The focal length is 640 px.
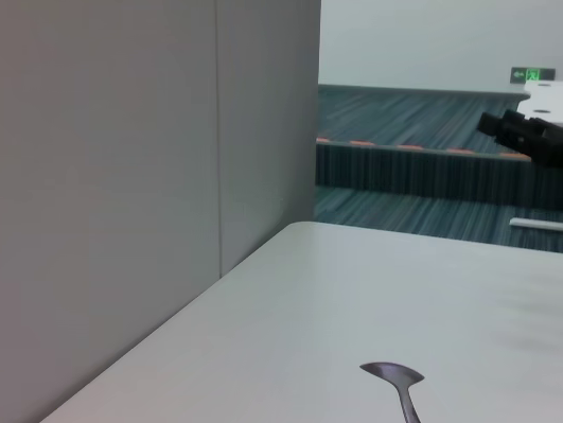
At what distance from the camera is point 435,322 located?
2.033 ft

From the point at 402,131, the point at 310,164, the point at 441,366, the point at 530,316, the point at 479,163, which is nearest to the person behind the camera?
the point at 441,366

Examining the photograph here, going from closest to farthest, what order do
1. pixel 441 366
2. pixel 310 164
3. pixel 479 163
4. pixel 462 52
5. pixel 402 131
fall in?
pixel 441 366 → pixel 310 164 → pixel 479 163 → pixel 402 131 → pixel 462 52

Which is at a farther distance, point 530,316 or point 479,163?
point 479,163

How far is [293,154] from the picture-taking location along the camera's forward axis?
88.5 cm

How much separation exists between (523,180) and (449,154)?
0.356 metres

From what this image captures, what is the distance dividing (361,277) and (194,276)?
0.612ft

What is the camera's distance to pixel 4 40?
408mm

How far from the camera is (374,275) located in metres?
0.730

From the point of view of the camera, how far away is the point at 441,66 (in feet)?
14.031

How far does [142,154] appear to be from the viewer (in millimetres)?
559

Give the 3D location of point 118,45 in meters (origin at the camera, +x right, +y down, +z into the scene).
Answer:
(-0.128, -0.131, 0.507)

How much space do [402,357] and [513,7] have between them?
157.22 inches

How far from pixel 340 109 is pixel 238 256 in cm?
350.1

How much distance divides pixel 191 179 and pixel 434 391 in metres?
0.300

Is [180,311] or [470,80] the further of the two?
[470,80]

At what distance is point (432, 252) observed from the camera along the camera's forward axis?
2.606 ft

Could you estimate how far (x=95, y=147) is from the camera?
19.77 inches

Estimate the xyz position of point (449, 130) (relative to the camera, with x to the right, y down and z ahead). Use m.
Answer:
(0.927, -0.447, 3.570)

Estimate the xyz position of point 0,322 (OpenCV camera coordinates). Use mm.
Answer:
(-189, 75, 441)

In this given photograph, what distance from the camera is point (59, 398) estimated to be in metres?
0.505

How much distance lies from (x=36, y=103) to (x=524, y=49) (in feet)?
13.625

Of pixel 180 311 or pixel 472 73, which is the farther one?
pixel 472 73
